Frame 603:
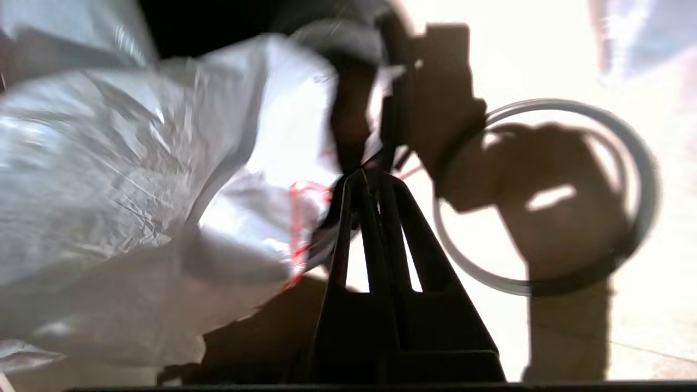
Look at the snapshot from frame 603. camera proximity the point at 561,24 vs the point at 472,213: The point at 561,24
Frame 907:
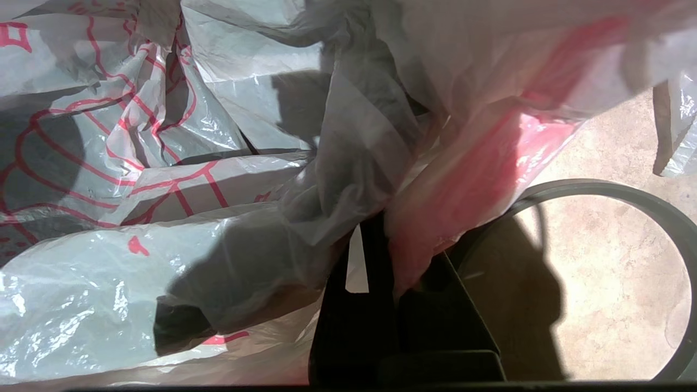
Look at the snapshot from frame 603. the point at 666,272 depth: 0.43 metres
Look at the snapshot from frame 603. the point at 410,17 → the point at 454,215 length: 0.26 metres
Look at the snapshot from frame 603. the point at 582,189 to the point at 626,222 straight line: 0.07 metres
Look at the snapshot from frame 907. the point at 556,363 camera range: 0.35 metres
